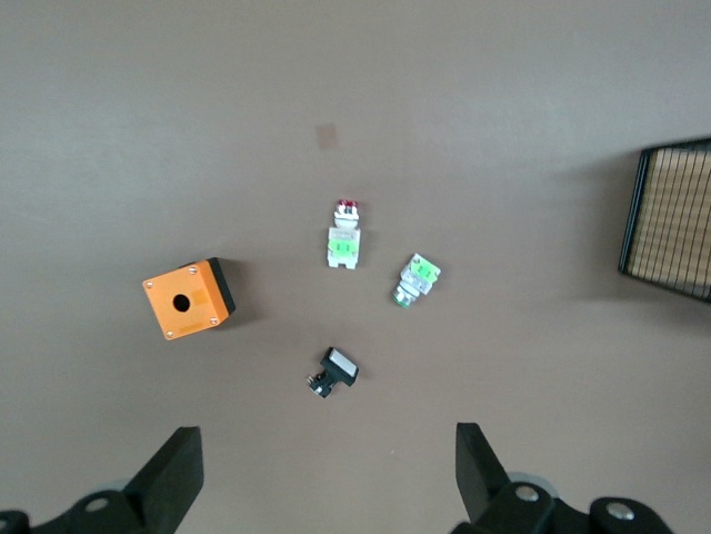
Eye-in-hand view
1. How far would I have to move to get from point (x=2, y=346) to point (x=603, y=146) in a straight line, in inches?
~32.6 in.
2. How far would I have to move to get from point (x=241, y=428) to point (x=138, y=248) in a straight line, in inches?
~11.1 in.
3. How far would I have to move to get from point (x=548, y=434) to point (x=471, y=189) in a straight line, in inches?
~13.8 in.
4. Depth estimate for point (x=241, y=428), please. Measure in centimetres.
~59.9 cm.
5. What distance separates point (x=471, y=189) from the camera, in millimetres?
~528 mm.
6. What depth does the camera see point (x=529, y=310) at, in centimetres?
~55.5 cm.
